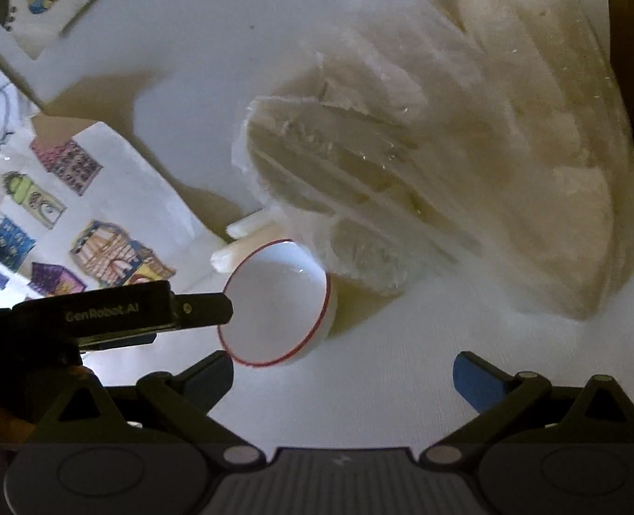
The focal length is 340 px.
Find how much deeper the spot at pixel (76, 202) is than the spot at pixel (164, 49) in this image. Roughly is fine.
2 in.
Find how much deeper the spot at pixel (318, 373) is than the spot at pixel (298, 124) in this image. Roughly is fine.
3 in.
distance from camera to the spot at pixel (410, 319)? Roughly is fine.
8 in.
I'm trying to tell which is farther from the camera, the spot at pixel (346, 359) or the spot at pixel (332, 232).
The spot at pixel (346, 359).
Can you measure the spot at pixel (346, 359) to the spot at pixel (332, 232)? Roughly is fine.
3 in.
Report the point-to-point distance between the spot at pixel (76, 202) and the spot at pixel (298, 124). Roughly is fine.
8 in.
